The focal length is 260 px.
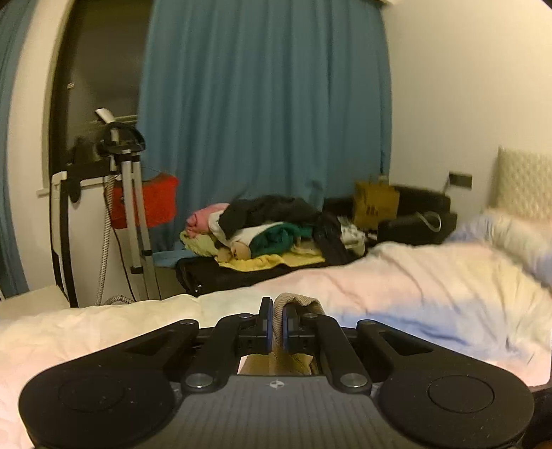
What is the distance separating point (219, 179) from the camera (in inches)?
55.70

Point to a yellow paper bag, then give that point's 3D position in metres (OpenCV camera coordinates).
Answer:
[376,206], at (0.628, -0.119, 1.575)

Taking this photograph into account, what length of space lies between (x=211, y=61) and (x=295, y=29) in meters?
0.603

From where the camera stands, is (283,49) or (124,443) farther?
(283,49)

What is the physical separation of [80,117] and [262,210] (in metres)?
1.269

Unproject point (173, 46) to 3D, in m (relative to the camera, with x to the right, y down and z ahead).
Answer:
(-0.549, -0.970, 1.116)

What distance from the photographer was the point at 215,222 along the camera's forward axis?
3.751 ft

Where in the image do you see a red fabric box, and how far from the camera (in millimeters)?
(148, 200), 971 millimeters

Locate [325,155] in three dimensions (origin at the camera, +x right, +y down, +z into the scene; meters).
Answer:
(0.299, -0.425, 1.566)

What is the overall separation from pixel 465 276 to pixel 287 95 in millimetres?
1348

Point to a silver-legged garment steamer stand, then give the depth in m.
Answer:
(128, 206), 0.786 m

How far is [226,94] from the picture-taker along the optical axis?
52.16 inches

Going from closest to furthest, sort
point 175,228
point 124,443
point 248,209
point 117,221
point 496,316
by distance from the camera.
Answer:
point 124,443, point 496,316, point 117,221, point 248,209, point 175,228

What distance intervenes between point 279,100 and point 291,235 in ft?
2.784

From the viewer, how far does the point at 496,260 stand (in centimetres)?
63.4

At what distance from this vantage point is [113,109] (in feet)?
4.106

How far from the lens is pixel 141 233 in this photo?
0.982 m

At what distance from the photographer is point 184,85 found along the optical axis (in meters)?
1.211

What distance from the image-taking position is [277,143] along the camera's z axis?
1517mm

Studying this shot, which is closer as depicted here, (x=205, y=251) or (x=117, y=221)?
(x=117, y=221)
